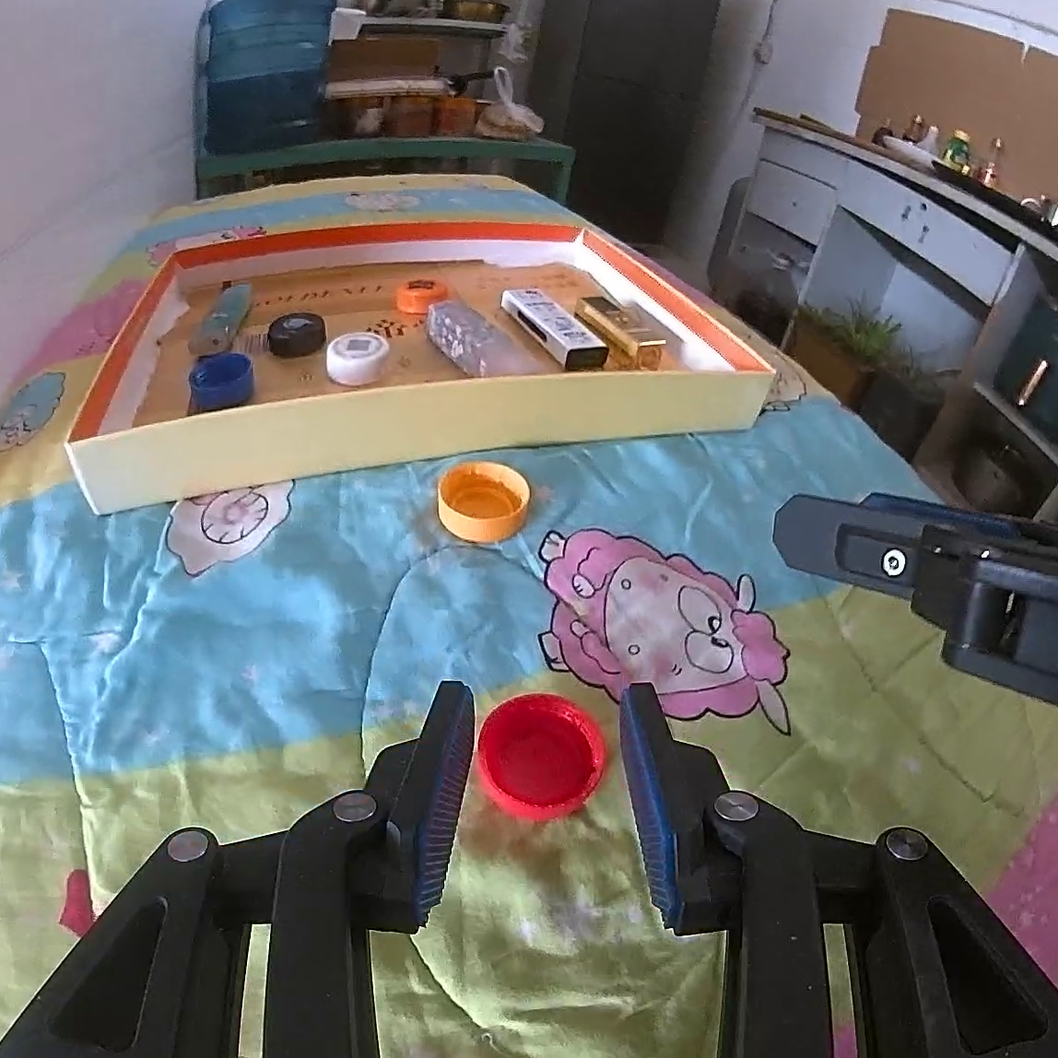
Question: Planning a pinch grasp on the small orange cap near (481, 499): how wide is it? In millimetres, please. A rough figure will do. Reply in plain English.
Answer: I'd say 31 mm.

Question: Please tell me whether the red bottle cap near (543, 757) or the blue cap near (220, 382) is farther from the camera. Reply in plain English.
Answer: It's the blue cap.

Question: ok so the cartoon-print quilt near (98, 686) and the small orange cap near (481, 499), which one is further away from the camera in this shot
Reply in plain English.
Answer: The small orange cap is farther.

